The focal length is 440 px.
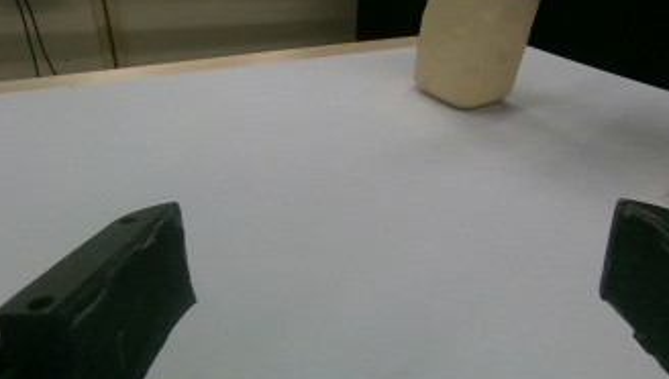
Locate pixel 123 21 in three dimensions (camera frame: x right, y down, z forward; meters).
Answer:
(-0.642, -0.513, 1.369)

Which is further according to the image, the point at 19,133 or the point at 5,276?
the point at 19,133

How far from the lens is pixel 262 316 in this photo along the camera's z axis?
19.4 centimetres

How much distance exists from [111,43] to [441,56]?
4.243 feet

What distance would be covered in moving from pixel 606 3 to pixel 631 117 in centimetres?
50.8

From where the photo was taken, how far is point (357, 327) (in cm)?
19.2

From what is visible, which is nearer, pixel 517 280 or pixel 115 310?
pixel 115 310

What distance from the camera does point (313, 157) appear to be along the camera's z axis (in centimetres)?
31.4

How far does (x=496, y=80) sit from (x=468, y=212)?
189 mm

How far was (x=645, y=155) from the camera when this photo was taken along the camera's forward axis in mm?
369

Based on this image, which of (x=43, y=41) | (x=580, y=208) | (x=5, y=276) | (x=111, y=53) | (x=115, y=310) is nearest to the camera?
(x=115, y=310)

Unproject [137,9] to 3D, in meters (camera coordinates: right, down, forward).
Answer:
(-0.603, -0.554, 1.376)

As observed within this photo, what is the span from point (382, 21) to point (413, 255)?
128.2 cm

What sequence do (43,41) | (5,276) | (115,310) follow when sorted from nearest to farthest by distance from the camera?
(115,310), (5,276), (43,41)

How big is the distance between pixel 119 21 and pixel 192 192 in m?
1.338

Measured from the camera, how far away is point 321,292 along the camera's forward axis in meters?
0.208

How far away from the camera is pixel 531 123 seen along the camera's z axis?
1.333 feet

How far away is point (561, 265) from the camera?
23.8cm

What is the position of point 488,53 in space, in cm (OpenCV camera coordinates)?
(13.5, -11.9, 38.1)

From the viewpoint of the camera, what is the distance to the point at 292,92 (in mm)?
414

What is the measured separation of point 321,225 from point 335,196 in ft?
0.100

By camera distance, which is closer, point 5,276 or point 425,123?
point 5,276

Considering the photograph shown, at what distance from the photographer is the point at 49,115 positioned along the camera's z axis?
1.096 ft
